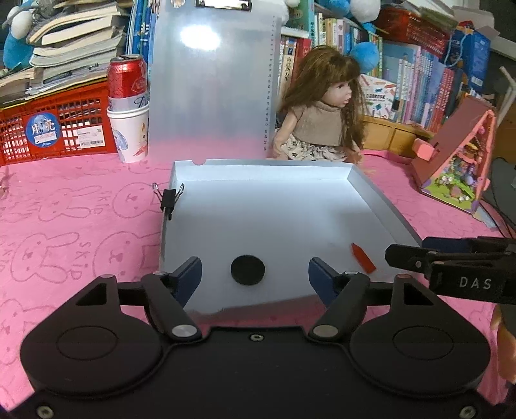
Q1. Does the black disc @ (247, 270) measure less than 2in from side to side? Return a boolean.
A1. True

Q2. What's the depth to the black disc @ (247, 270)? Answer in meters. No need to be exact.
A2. 0.23m.

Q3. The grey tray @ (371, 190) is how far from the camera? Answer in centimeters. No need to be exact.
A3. 35cm.

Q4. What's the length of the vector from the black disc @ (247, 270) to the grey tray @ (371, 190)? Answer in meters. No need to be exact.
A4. 0.24m.

